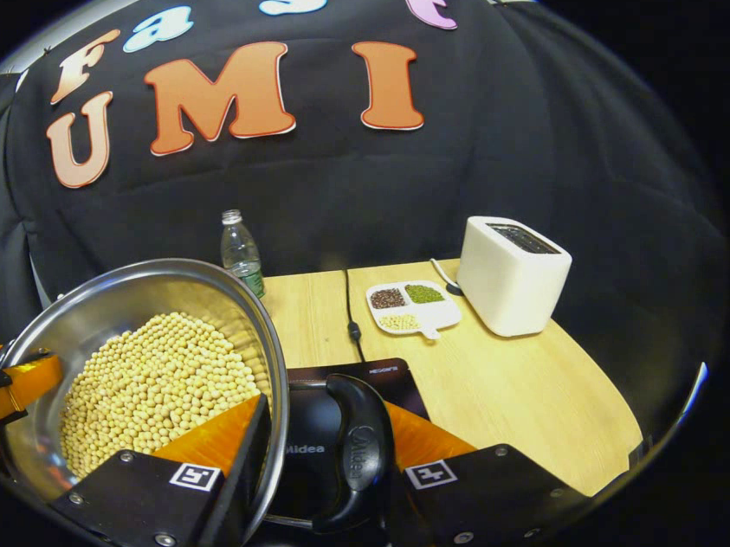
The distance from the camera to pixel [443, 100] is 21 in.
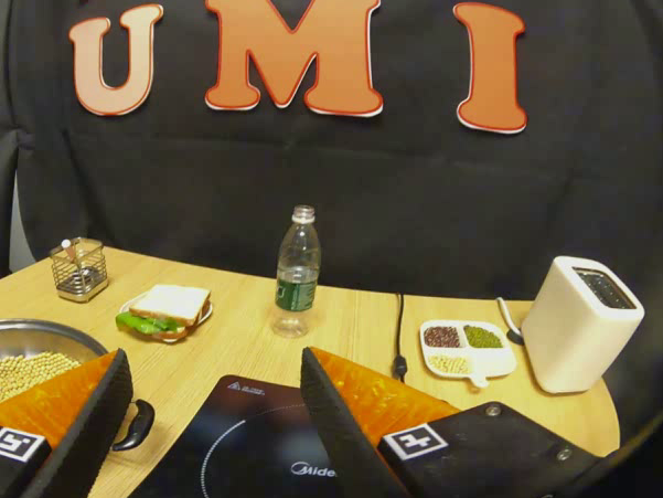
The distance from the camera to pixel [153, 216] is 29 in.
